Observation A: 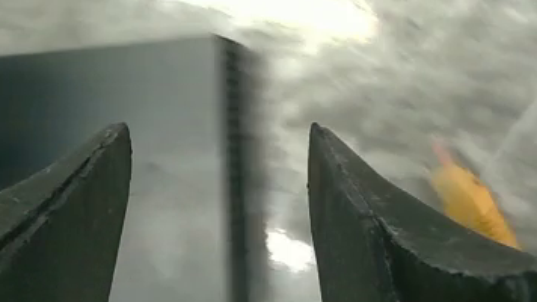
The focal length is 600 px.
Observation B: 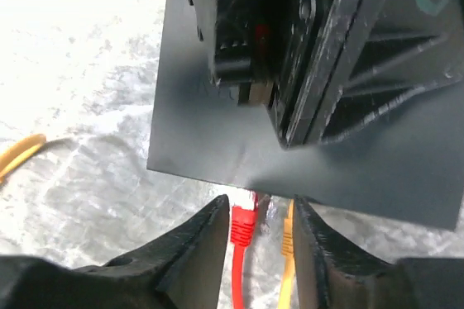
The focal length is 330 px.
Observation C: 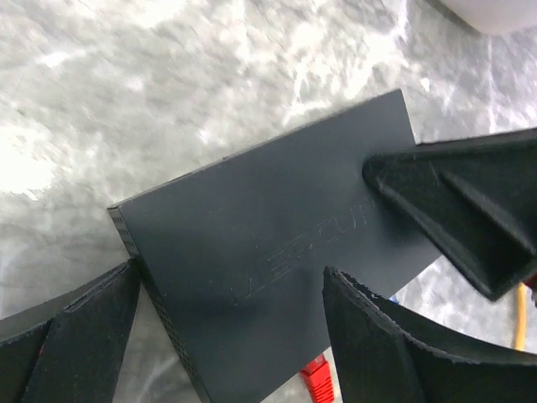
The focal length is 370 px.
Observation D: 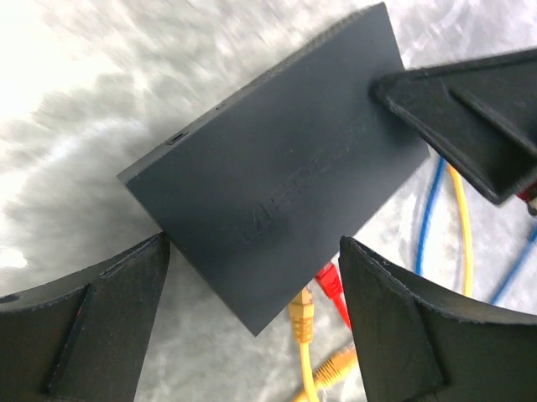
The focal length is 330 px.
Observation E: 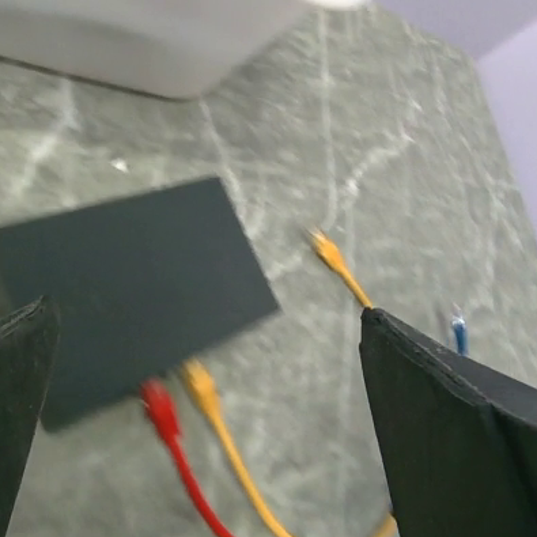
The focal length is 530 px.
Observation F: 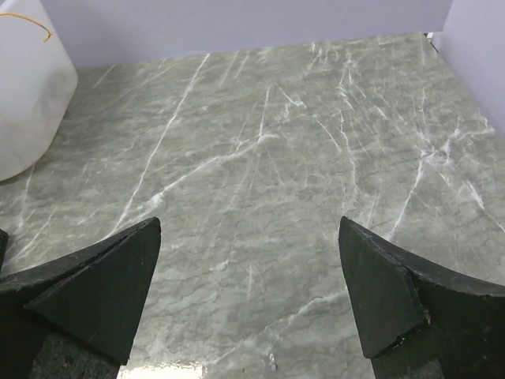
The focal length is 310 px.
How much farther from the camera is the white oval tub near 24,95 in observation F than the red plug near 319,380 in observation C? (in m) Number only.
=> 0.126
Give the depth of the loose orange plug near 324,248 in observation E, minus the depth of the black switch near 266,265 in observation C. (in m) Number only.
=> 0.261
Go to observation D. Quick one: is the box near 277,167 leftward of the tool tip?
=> No
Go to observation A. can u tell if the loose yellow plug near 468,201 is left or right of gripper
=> right
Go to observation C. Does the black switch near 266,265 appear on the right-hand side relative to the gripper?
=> Yes
